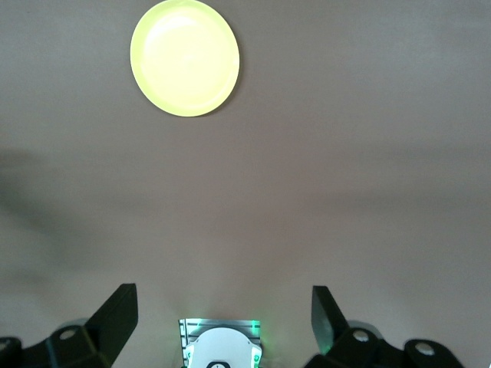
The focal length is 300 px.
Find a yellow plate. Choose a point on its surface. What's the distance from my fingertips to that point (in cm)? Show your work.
Where the fingertips would meet: pixel (227, 293), depth: about 16.4 cm
Yellow plate: pixel (185, 57), depth: about 50.6 cm
Forward = object depth - fingertip depth = 50.6 - 16.4 = 34.2 cm
Right of the fingertips: about -9.6 cm
Down from the fingertips: about -27.8 cm
Total distance = sqrt(forward^2 + right^2 + down^2) = sqrt(34.2^2 + (-9.6)^2 + (-27.8)^2) = 45.1 cm
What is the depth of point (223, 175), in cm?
58.1
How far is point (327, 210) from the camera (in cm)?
59.9
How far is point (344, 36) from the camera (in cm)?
48.9
